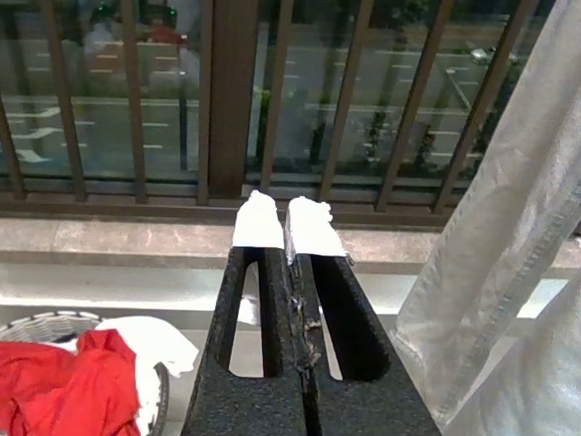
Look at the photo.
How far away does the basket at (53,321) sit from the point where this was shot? about 86.1 cm
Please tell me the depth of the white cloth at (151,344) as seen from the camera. about 81.5 cm
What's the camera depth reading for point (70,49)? about 89.5 cm
